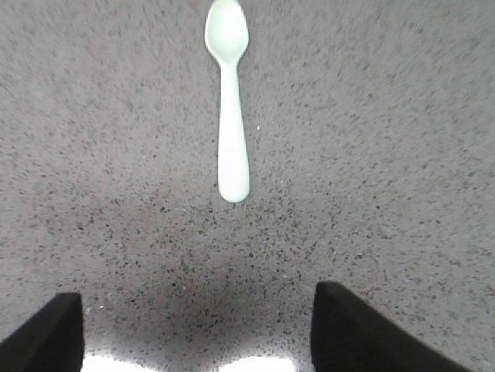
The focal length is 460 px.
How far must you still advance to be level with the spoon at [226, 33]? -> 26 centimeters
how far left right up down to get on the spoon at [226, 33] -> Right 3 centimeters / up 6 centimeters
